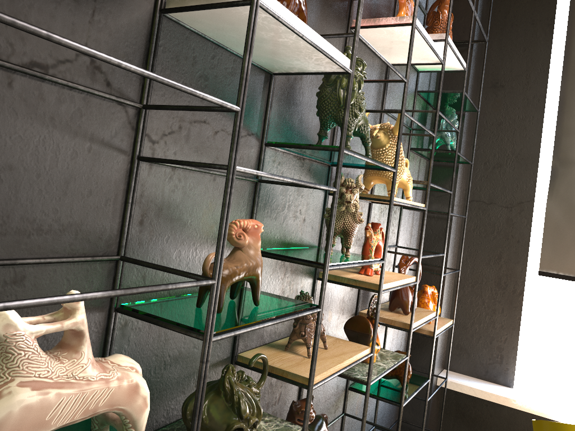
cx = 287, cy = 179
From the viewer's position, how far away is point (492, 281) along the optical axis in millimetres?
3304

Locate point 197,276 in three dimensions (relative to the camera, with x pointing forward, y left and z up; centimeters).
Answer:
(97, 18, -19)

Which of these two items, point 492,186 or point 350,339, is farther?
point 492,186

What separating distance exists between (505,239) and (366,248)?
1689mm

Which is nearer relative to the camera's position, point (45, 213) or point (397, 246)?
point (45, 213)

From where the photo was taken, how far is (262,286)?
162cm

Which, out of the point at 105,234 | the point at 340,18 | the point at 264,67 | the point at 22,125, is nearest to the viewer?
the point at 22,125

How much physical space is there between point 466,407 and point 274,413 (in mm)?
2085

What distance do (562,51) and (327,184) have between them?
2554mm

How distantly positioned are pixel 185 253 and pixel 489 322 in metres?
2.67

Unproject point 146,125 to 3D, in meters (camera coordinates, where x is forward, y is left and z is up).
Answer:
(1.11, 0.32, 0.12)

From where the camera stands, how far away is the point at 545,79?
327 centimetres

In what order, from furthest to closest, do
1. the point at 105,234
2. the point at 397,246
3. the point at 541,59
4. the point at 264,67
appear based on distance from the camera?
the point at 541,59 > the point at 397,246 > the point at 264,67 > the point at 105,234

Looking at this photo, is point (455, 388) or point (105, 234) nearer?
point (105, 234)

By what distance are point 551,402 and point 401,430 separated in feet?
3.04

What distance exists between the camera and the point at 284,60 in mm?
1383

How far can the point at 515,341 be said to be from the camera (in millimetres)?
3198

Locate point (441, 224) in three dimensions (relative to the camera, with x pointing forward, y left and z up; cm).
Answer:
(322, -99, -29)

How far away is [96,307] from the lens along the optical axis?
1.05m

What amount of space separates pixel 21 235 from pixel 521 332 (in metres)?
3.35

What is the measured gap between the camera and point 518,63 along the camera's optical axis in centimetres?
337

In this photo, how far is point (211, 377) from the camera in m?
1.43

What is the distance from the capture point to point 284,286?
1.74 m
